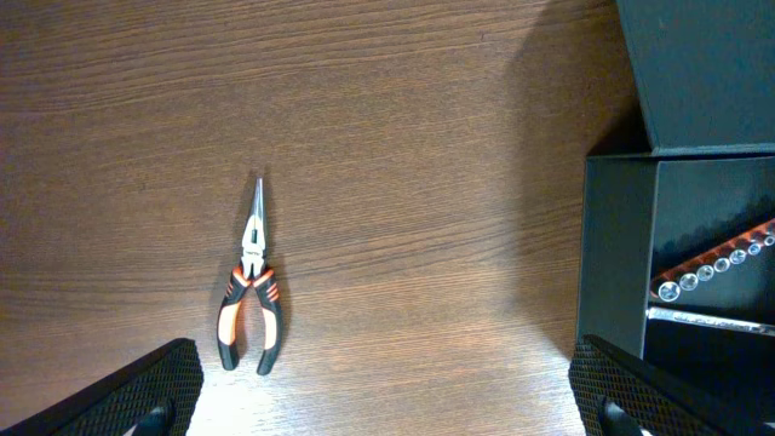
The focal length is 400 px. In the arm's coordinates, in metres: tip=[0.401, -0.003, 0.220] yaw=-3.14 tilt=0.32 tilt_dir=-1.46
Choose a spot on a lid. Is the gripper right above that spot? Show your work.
Lid: pixel (700, 41)
Where the gripper would land: (397, 220)
Error right in the image: about 0.191 m
Error up in the image: about 0.126 m
Image right, in the arm's axes = (cos(yaw), sin(yaw)) = (cos(-3.14), sin(-3.14)) = (-1.000, -0.002)
Image up, in the arm's axes = (-sin(yaw), cos(yaw)) = (0.002, -1.000)
Move = error right * image right + error up * image up = 0.191 * (-1.000, -0.002) + 0.126 * (0.002, -1.000) = (-0.191, -0.126) m
Target = tip + move = (0.401, -0.003) + (-0.191, -0.126) = (0.210, -0.129) m
Distance to move = sqrt((-0.191)^2 + (-0.126)^2) = 0.229 m
Lined up (within 0.02 m)? 0.229 >= 0.02, so no
